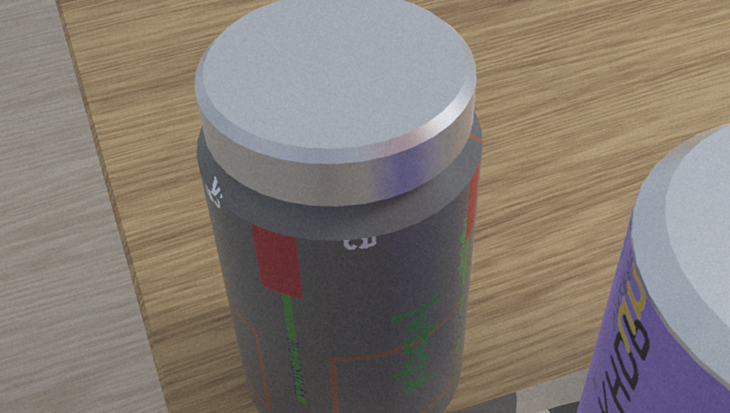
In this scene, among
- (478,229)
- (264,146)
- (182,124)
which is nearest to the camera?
(264,146)

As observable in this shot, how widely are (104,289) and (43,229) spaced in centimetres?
19.4

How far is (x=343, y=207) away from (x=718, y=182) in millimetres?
69

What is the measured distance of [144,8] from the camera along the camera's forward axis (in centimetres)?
39.6

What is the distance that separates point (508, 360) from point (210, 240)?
10.7 cm

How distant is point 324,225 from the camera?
0.558 feet

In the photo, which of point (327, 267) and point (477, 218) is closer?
point (327, 267)

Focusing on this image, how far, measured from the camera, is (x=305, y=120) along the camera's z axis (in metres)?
0.165

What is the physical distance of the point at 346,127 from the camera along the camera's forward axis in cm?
16.3

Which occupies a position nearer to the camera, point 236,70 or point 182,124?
point 236,70

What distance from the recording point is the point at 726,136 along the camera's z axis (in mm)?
139

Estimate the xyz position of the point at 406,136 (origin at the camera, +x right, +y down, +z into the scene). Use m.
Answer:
(0.008, -0.013, 0.161)

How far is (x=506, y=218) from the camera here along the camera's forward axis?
29.7 centimetres

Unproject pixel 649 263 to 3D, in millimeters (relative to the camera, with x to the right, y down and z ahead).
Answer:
(41, 8, 125)

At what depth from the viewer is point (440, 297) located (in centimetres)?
19.7

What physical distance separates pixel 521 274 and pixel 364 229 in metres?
0.121

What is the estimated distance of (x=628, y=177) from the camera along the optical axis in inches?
12.19

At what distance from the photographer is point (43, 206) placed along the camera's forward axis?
1.558 meters

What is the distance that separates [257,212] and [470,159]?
0.046m

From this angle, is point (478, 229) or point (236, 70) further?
point (478, 229)

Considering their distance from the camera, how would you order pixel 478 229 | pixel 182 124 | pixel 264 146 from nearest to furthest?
pixel 264 146 → pixel 478 229 → pixel 182 124

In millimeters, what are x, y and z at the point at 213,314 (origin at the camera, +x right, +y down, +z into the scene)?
(-47, 34, 271)

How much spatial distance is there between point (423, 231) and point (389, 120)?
1.00 inches
